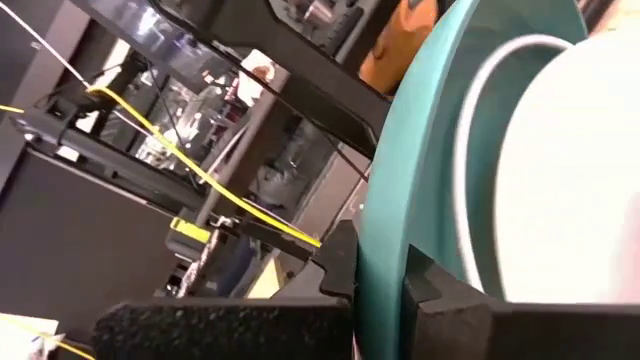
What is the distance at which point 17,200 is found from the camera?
2382 millimetres

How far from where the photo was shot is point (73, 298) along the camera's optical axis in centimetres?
253.3

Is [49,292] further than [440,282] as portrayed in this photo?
Yes

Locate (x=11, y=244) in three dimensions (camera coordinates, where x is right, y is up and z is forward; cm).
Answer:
(-231.2, -45.7, 238.0)

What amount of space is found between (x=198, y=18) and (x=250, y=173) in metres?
0.56

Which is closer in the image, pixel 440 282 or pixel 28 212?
pixel 440 282

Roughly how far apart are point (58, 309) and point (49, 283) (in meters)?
0.22

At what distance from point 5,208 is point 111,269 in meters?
0.84

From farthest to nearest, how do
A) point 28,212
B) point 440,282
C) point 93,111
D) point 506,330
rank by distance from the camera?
point 28,212, point 93,111, point 440,282, point 506,330

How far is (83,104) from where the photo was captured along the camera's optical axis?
0.71 m

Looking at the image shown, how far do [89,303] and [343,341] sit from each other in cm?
329.5

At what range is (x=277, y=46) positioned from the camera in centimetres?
33.6

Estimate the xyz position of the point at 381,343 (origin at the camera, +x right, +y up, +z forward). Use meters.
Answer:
(0.013, -0.036, 0.072)

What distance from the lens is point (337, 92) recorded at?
0.36 metres

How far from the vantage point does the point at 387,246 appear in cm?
7.5

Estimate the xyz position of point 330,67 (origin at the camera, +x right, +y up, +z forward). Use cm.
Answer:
(0.8, 12.7, 35.5)

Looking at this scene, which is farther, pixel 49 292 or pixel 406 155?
pixel 49 292

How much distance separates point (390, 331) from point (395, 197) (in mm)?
30

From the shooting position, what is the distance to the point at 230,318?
34 millimetres

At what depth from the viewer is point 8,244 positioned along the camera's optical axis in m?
2.37

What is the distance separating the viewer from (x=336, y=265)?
73 millimetres

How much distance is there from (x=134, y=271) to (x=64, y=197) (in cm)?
78.6

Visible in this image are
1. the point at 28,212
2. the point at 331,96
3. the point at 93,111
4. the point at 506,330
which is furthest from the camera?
the point at 28,212
